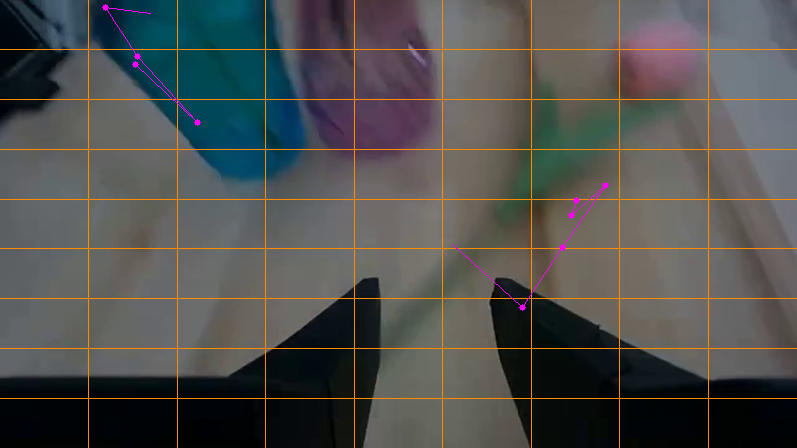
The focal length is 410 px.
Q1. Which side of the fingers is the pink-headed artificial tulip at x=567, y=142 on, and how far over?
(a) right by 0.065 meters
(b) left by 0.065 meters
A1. (a) right by 0.065 meters

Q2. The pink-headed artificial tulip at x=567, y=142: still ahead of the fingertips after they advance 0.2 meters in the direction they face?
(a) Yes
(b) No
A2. (b) No

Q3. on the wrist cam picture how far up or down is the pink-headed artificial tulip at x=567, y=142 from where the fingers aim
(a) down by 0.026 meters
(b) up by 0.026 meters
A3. (b) up by 0.026 meters

